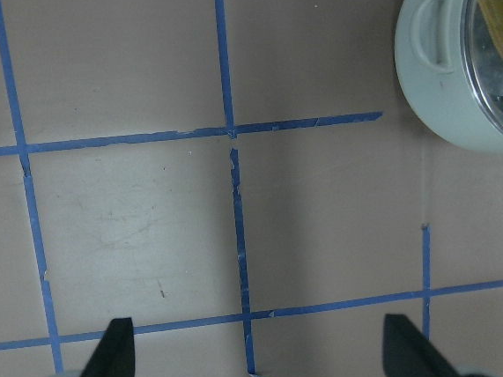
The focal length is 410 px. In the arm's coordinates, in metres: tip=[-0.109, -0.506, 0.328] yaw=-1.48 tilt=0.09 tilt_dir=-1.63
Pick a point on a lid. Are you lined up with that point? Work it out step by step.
Lid: pixel (490, 56)
Where the gripper would land: (210, 192)
Gap right in the image: about 0.312 m
Gap up in the image: about 0.149 m
Image right, in the arm's axes = (cos(yaw), sin(yaw)) = (cos(-1.48), sin(-1.48)) = (0.091, -0.996)
Image up, in the arm's axes = (-sin(yaw), cos(yaw)) = (0.996, 0.091)
Move = gap right * image right + gap up * image up = 0.312 * (0.091, -0.996) + 0.149 * (0.996, 0.091) = (0.177, -0.297) m
Target = tip + move = (-0.109, -0.506) + (0.177, -0.297) = (0.068, -0.803) m
Length of the move = sqrt(0.177^2 + (-0.297)^2) = 0.346 m
Lined up (within 0.02 m)? 0.346 >= 0.02, so no
